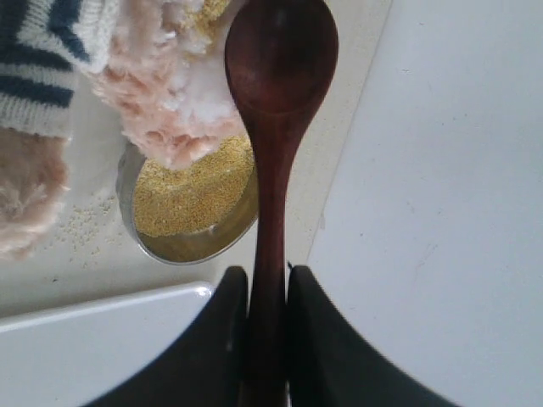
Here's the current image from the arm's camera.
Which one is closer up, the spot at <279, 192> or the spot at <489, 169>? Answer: That's the spot at <279, 192>.
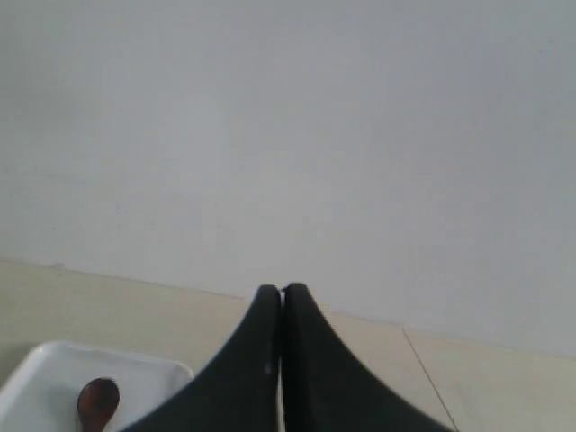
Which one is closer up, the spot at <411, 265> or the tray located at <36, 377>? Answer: That's the tray located at <36, 377>.
